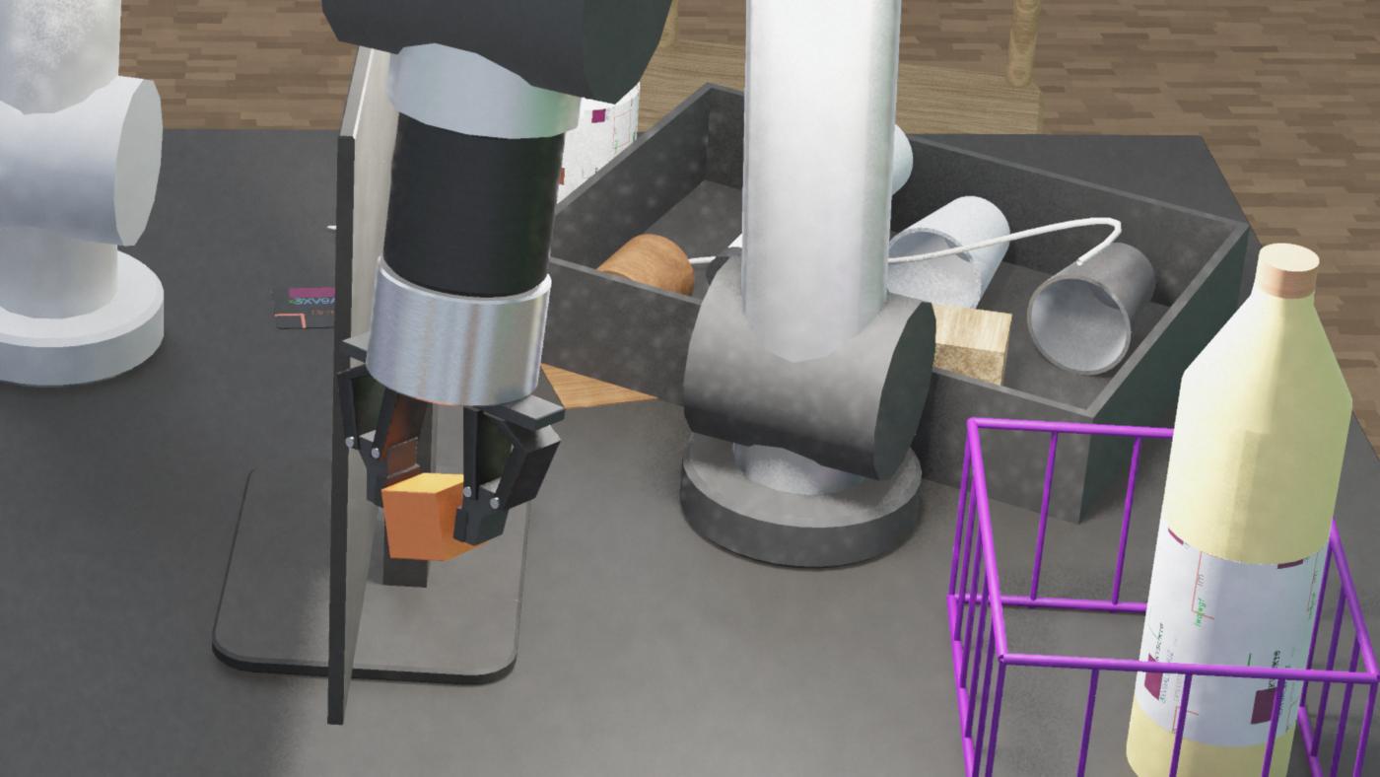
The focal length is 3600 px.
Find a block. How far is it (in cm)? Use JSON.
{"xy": [424, 517], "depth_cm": 158.7}
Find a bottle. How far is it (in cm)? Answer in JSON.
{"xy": [1243, 529], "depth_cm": 184.9}
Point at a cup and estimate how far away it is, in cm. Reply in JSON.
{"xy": [953, 270], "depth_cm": 242.5}
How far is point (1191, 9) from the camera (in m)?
5.184
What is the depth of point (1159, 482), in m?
2.229
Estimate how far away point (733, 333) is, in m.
2.086
